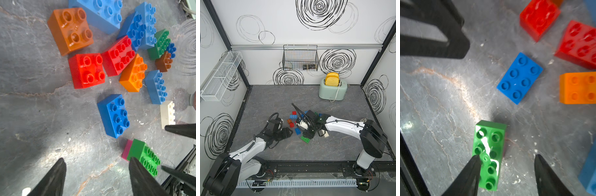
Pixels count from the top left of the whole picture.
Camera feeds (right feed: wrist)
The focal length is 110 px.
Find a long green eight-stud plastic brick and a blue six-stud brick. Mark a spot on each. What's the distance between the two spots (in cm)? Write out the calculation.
Long green eight-stud plastic brick: at (495, 145), depth ≈ 11.4 cm
Blue six-stud brick: at (519, 77), depth ≈ 12.6 cm
Gap in the image plane ≈ 7.3 cm
Depth gap = 12.6 - 11.4 = 1.2 cm
Total distance = √(gap in the image plane² + depth gap²) = √(7.3² + 1.2²) = 7.4 cm
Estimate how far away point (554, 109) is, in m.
0.141
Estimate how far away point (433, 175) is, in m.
0.169
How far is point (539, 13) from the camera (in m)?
0.118
